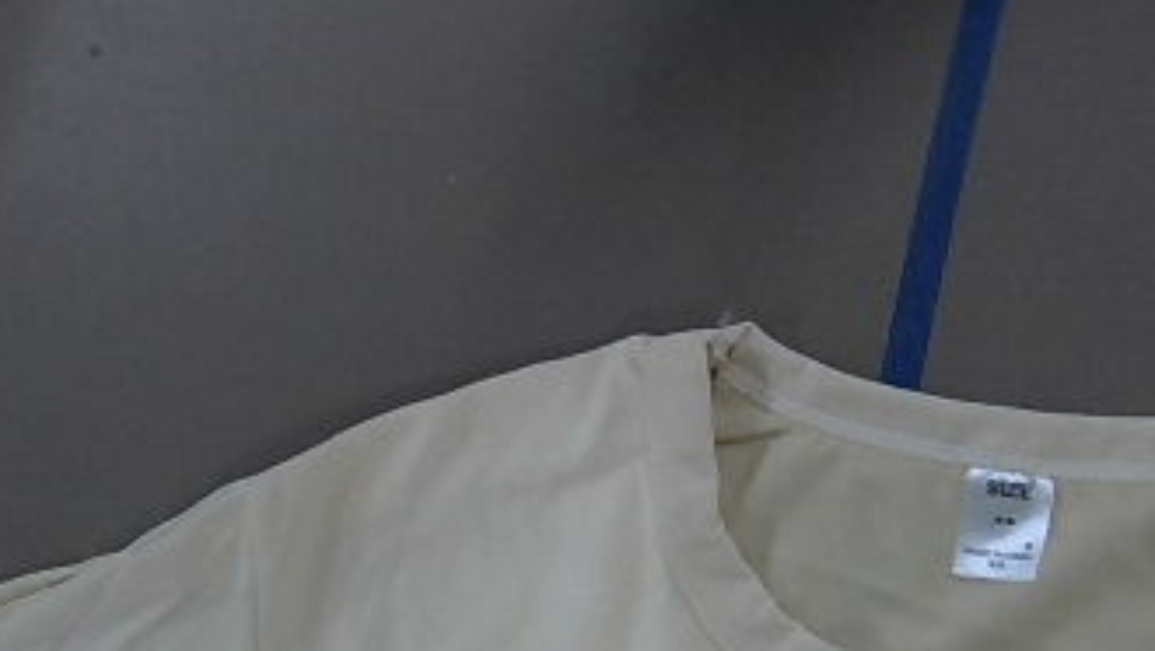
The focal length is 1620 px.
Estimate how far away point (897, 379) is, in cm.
39.9
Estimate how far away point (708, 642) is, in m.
0.40
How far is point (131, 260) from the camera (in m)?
0.49
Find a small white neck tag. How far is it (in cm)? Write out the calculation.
Location: (1006, 505)
Opposite edges: (997, 579), (1012, 472)
Size in pixels = sqrt((1012 - 997)**2 + (579 - 472)**2) = 108 px
Real size ~ 2.6 cm
Distance = focal length * real size / size in pixels = 1620 * 2.6 / 108 = 39.0 cm
